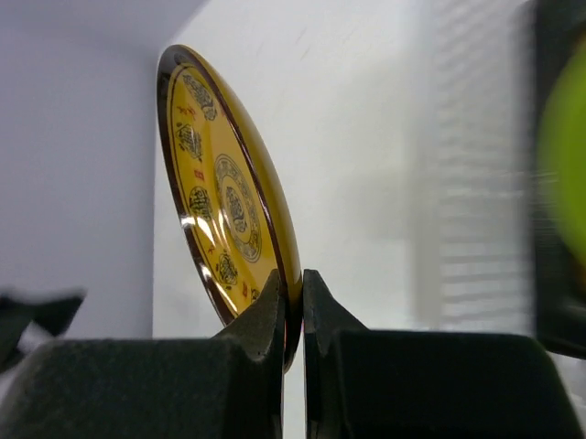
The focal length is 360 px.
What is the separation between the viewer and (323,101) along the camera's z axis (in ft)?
1.301

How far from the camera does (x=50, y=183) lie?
0.768 m

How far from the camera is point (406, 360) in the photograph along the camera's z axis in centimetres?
3.3

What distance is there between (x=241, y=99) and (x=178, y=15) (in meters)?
0.334

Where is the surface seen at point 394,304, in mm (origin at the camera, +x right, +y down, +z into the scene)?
(86, 73, 318)

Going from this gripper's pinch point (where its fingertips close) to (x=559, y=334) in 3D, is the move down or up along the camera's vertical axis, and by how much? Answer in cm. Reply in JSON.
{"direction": "down", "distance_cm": 3.6}

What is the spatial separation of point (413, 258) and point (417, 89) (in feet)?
0.472

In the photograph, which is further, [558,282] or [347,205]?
[347,205]

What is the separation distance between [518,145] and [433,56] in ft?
0.348

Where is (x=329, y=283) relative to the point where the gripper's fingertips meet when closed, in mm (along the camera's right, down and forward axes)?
(36, 43, 235)

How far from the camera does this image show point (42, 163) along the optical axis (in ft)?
2.488

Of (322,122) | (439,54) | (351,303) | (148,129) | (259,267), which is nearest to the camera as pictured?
(259,267)

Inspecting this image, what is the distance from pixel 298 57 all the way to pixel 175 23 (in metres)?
0.460

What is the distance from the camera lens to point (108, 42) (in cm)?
82.6

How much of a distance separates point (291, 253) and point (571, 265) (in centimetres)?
15.8

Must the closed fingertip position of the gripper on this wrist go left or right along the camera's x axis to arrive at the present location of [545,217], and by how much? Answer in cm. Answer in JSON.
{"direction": "right", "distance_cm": 13.7}

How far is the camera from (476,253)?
0.263 m

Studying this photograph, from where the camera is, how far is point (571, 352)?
0.186 m

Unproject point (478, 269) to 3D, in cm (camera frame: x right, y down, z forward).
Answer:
(13.2, 3.5, 26.1)

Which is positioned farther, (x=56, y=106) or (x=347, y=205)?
(x=56, y=106)

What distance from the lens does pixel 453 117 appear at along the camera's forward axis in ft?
0.914

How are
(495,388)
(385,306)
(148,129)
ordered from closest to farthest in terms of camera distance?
1. (495,388)
2. (385,306)
3. (148,129)

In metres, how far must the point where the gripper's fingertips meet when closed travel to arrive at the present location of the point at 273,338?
0.072

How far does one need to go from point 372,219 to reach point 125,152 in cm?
72.7

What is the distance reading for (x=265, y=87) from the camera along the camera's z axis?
490 mm

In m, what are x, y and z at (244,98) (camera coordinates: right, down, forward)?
(-0.078, -0.184, 0.533)

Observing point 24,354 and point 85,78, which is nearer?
point 24,354
